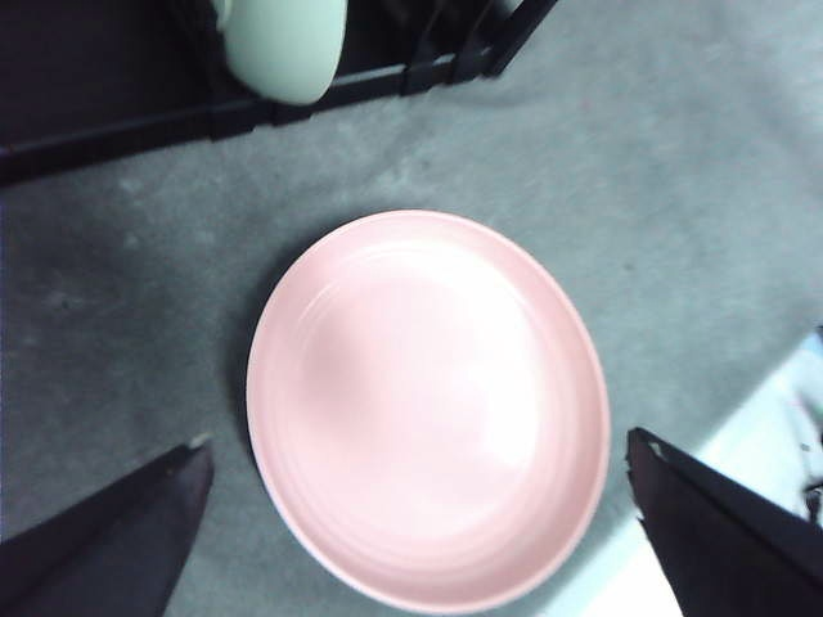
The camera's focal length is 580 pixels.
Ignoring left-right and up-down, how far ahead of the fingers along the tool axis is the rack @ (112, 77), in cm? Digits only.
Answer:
22.4
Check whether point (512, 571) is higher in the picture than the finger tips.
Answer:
no
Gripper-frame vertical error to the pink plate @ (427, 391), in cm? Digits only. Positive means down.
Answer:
8.4
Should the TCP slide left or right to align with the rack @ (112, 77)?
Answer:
left
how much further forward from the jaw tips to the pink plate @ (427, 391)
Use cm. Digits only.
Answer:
18.0
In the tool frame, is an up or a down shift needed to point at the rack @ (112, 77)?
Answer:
up
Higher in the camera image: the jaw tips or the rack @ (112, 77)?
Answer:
the rack @ (112, 77)
